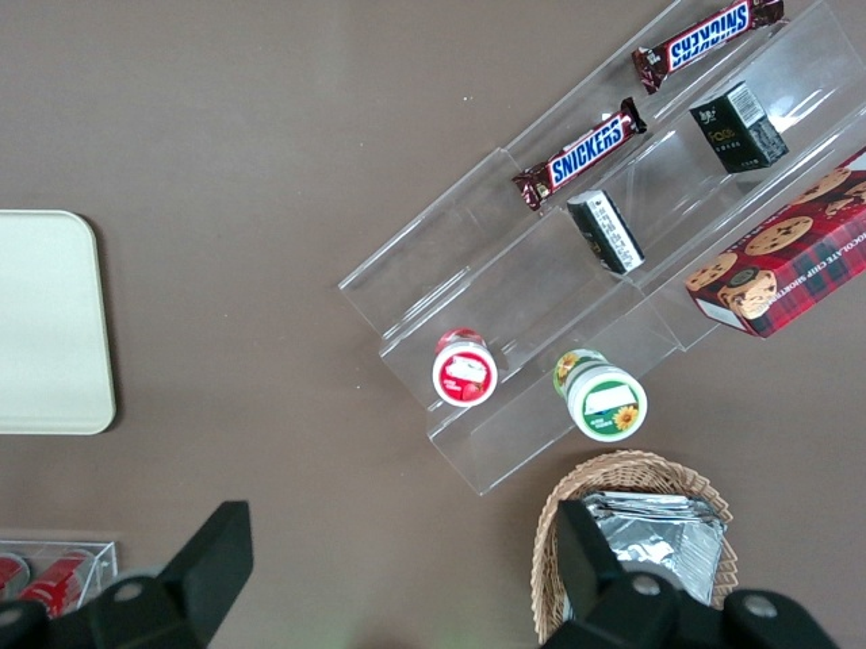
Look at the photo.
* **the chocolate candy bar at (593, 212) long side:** 7.5 cm.
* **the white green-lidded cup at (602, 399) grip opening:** 4.8 cm.
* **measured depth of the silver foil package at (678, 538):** 58.0 cm.
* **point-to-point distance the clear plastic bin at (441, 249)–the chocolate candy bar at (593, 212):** 20.0 cm.
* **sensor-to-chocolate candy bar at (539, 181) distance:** 49.6 cm.
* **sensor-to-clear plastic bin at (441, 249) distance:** 58.8 cm.
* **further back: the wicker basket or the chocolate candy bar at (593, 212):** The wicker basket.
